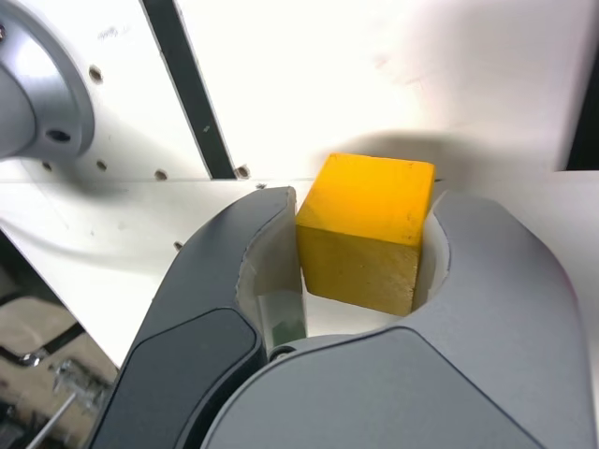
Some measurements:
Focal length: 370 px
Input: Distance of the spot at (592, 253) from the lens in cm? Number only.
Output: 18.4
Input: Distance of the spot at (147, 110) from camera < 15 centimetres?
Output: no
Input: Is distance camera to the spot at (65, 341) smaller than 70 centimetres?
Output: no
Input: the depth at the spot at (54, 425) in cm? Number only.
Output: 361.5
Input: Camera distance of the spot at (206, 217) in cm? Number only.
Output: 26.1
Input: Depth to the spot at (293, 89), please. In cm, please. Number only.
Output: 18.3
